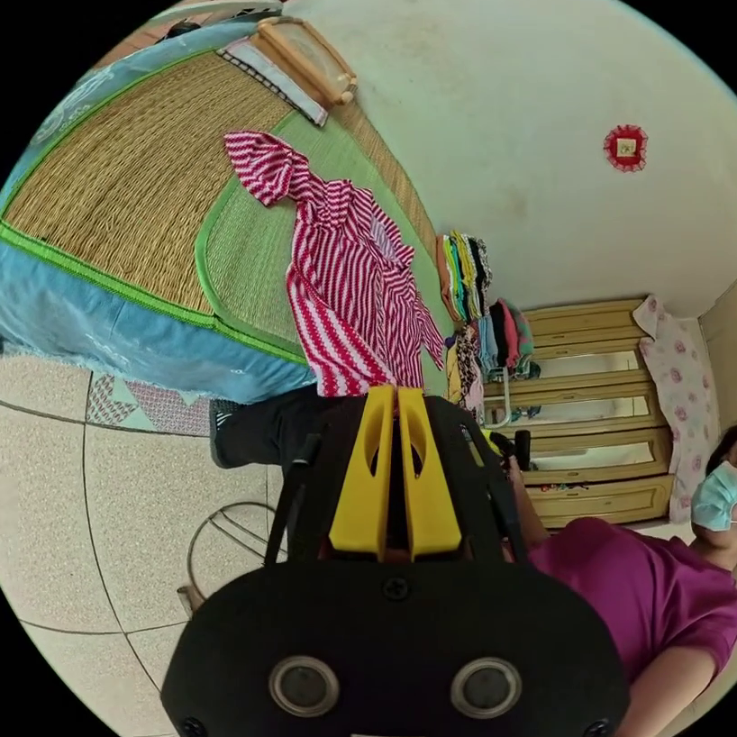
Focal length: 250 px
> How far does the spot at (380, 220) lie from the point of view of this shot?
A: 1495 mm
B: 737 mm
B
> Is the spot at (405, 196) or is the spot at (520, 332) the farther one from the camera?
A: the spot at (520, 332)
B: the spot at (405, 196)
A
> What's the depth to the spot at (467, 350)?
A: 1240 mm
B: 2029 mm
A
